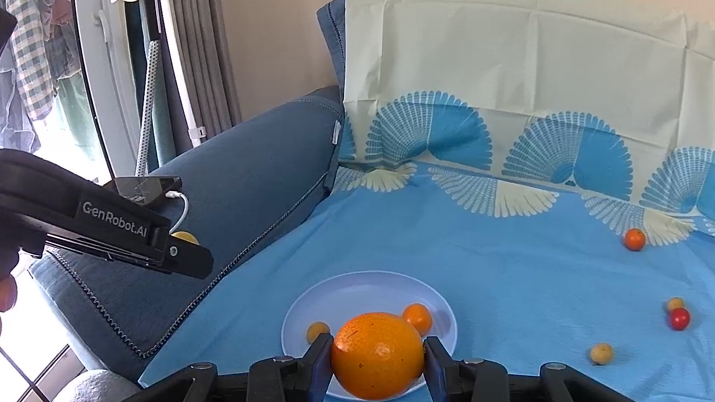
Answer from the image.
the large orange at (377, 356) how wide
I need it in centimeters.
About 3.1 centimeters.

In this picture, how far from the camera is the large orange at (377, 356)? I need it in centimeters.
About 11.5 centimeters.

